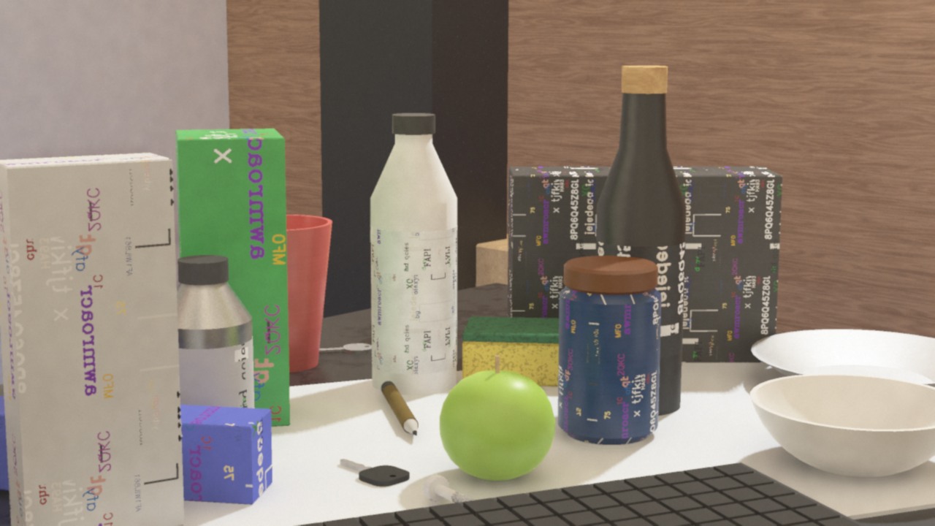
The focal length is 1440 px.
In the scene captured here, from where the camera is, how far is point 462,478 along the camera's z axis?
0.835 meters

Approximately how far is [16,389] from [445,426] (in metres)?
0.239

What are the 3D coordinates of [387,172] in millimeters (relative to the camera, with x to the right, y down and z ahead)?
(-56, -63, 1005)

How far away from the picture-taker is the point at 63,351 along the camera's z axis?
71.1 centimetres

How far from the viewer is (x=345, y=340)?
1191mm

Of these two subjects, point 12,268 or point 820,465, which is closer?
point 12,268

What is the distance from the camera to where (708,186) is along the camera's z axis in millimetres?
1084

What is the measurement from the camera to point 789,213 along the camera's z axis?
353.2 cm

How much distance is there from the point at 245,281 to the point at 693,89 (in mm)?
2871

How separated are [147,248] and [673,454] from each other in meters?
0.350

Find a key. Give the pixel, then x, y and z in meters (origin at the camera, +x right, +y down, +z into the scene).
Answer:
(350, 348), at (-0.093, 0.069, 1.149)

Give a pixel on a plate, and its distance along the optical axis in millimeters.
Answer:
[850,353], 1098 millimeters

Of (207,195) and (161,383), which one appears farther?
(207,195)

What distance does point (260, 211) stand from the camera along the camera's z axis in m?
0.910

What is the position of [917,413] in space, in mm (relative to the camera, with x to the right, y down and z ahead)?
(278, 93, 891)

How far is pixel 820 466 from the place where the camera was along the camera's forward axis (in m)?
0.839

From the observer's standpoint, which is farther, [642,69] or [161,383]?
[642,69]

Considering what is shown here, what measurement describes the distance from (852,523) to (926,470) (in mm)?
159

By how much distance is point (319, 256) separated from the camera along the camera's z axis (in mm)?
1077
